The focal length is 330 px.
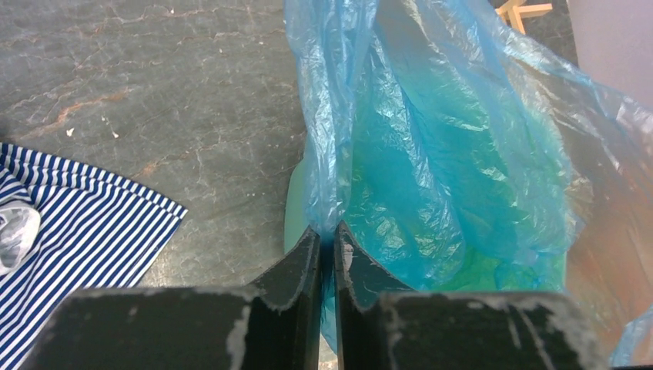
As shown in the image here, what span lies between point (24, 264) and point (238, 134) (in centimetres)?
28.2

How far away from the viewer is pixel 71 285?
1.239 ft

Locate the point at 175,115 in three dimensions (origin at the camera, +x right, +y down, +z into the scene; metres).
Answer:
(-0.206, -0.094, 0.438)

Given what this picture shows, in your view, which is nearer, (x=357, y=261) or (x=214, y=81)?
(x=357, y=261)

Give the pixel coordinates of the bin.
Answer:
[294, 212]

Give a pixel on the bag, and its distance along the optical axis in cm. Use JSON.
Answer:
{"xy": [432, 146], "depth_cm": 25.2}

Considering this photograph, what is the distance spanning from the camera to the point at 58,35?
0.41m

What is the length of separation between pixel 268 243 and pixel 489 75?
0.34 meters

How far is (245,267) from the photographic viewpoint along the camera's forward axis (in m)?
0.45

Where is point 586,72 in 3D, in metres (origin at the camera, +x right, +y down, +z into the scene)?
(0.567, -0.254, 0.733)

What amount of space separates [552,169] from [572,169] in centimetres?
1.6

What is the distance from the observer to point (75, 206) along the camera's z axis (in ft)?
1.26

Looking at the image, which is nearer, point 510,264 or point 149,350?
point 149,350

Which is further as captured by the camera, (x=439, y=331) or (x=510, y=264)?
(x=510, y=264)

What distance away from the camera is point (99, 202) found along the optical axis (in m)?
0.39

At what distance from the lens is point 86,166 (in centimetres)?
39.5

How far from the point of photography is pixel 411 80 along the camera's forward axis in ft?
0.81

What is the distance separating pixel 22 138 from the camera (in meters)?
0.38

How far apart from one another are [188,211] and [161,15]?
267 millimetres
